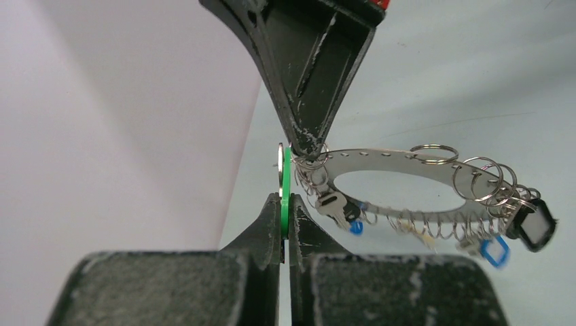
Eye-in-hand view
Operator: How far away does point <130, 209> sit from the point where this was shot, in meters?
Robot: Looks like 0.595 meters.
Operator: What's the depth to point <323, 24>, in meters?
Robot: Point <323, 24> sits about 0.164 meters away.
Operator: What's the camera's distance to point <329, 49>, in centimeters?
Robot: The depth is 16.7 centimeters.
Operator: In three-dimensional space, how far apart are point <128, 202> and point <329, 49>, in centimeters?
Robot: Around 57.2 centimeters.
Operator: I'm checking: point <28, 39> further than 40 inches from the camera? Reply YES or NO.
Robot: NO
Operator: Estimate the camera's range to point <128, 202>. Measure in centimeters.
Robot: Close to 59.4 centimeters.
